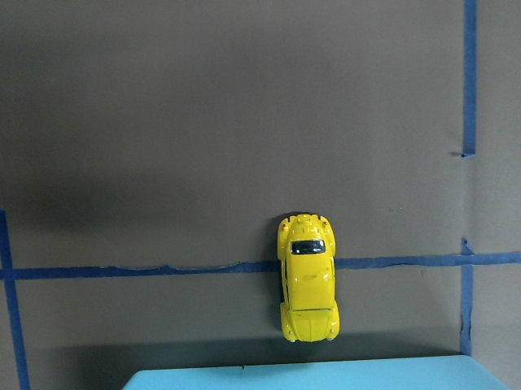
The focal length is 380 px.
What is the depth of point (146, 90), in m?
0.335
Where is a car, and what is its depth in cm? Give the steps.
Pixel: (306, 247)
Edges: (304, 213), (311, 342)
Apparent size = √((311 - 304)² + (342 - 213)²) = 129 px
Actual size ≈ 10.9 cm
Distance from the camera = focal length · actual size / apparent size = 380 · 10.9 / 129 = 32.1 cm
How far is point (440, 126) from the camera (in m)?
0.332
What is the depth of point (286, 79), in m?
0.331
